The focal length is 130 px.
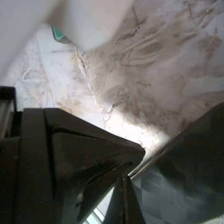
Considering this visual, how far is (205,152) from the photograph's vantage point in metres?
0.09

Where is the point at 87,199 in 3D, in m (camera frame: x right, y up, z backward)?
(-0.016, -0.056, -0.088)

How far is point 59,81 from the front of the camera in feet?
0.72

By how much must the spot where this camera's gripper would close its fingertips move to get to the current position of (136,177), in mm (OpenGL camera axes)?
(16, -12, -33)

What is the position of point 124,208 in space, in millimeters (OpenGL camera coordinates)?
(7, -47, -67)

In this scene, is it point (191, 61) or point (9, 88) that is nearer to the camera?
point (9, 88)

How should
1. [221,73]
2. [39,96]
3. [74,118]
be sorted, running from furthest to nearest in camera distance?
[39,96]
[221,73]
[74,118]

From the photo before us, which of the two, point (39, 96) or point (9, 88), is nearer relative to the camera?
point (9, 88)

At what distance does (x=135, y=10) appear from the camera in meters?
0.14

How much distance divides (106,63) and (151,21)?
6.7 cm

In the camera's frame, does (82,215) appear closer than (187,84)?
Yes

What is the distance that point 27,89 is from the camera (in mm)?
275

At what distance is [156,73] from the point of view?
0.14 meters

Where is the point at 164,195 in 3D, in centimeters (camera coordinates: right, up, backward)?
(4.8, -7.0, -10.9)

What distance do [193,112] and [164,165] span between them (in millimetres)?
58

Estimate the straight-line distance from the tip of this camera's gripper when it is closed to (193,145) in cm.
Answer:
6.1

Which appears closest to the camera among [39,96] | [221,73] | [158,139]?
[221,73]

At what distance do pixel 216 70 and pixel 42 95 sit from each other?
0.869 feet

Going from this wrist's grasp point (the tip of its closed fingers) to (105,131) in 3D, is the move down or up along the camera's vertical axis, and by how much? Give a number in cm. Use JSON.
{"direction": "up", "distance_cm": 3.8}

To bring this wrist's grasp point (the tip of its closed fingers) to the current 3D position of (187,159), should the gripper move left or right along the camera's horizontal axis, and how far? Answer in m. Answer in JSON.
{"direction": "right", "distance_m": 0.052}

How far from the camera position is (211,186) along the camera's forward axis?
8.8cm

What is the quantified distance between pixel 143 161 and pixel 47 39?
0.24 metres

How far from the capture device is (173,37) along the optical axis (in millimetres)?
122

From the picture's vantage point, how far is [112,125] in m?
0.17

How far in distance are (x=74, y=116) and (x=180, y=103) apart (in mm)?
105

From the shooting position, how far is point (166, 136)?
0.14 metres
